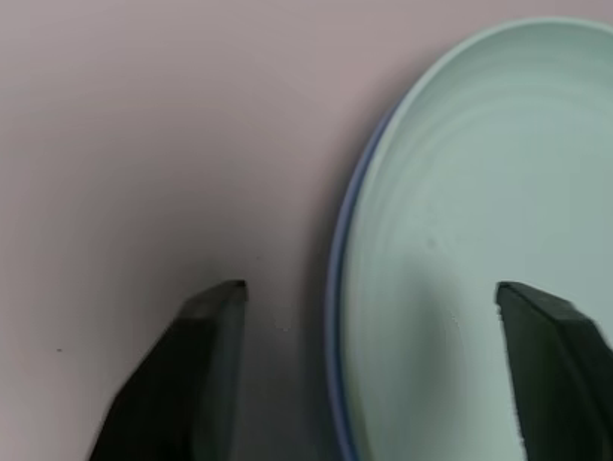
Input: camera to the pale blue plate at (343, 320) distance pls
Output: Looks like 15.6 cm.
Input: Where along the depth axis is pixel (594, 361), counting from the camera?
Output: 8.2 cm or so.
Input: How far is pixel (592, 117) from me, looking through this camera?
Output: Looks like 20.6 cm.
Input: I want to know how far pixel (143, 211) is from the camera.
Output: That's 15.8 cm.
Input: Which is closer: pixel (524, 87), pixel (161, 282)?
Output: I'd say pixel (161, 282).
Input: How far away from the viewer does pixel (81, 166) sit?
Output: Estimated at 15.5 cm.
